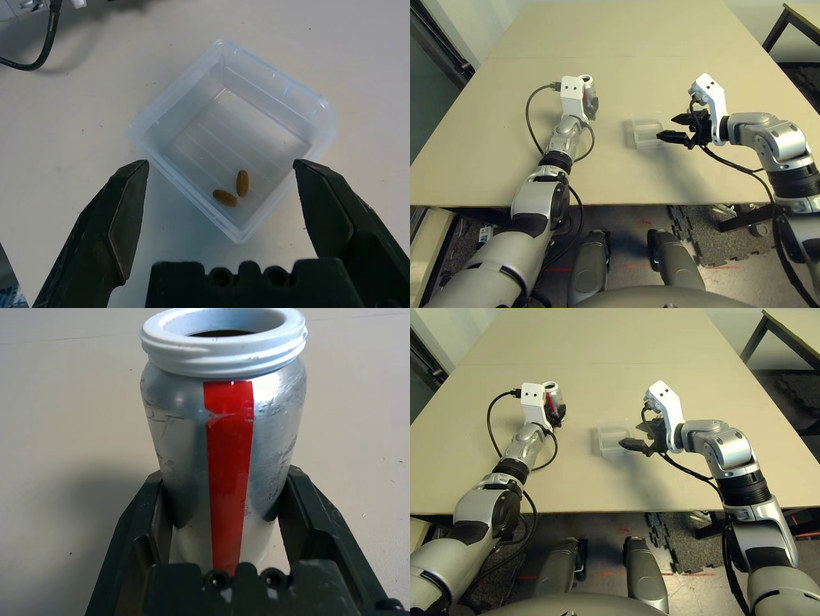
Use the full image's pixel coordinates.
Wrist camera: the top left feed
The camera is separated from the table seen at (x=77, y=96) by 239 mm.
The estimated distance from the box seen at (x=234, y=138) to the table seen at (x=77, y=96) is 155 mm.
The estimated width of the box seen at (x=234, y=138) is 111 mm.
